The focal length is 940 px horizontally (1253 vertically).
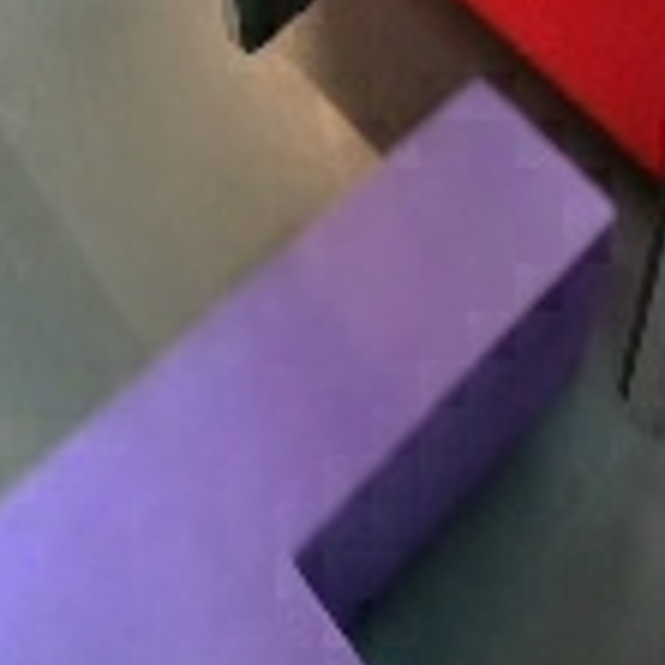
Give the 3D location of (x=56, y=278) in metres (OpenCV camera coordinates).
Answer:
(-0.051, -0.007, 0.179)

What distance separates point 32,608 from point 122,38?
0.118 m

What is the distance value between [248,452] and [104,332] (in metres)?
0.057

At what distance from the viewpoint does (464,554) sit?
5.86 inches

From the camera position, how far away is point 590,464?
15.5cm

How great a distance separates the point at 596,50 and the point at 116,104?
0.098m

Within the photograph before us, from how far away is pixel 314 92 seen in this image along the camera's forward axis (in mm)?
198

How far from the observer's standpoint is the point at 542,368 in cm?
14.9

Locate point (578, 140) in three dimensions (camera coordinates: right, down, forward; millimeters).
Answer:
(50, -29, 188)

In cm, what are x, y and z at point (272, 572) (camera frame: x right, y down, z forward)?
(-0.7, 2.2, 11.7)

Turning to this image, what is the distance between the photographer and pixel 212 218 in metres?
0.184

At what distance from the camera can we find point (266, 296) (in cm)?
13.6

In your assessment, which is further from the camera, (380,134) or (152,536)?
(380,134)

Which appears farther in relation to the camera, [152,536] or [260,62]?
[260,62]

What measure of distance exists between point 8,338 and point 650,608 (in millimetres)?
116

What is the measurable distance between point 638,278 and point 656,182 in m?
0.019

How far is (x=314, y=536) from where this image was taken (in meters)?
0.120

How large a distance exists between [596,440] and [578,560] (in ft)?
0.058

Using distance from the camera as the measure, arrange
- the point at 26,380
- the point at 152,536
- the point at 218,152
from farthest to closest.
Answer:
the point at 218,152, the point at 26,380, the point at 152,536

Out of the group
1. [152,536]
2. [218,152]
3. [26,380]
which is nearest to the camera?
[152,536]

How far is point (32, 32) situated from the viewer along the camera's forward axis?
0.690 ft

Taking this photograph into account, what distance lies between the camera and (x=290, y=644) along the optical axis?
11.2cm

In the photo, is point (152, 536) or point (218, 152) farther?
point (218, 152)
